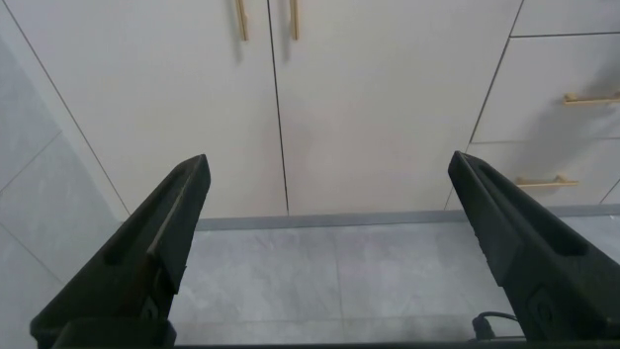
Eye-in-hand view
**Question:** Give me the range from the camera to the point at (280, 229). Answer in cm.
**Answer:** Roughly 90.8 centimeters from the viewpoint.

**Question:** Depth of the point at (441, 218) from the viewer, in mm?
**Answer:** Estimated at 921 millimeters.

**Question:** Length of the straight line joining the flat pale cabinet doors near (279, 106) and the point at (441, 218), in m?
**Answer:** 0.599 meters or so.

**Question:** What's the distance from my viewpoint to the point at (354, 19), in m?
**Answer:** 0.501 meters, roughly.

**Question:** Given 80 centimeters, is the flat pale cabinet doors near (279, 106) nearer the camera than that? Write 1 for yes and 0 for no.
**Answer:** 1

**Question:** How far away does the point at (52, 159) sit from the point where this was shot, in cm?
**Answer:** Estimated at 55.8 centimeters.

